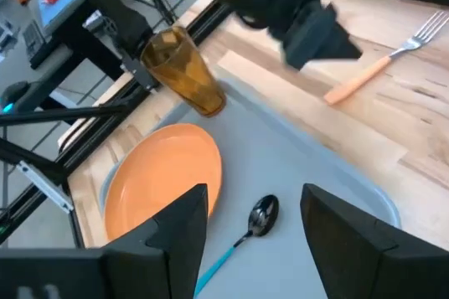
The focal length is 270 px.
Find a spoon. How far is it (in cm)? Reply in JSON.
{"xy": [264, 213], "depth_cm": 35.6}
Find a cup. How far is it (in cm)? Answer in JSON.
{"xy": [171, 59], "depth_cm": 41.3}
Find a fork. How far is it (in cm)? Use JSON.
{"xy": [436, 23], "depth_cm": 40.3}
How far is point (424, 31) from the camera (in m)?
0.41
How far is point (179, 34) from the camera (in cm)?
44.7
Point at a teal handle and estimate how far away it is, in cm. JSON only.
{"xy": [214, 268], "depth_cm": 38.3}
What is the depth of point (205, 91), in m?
0.48
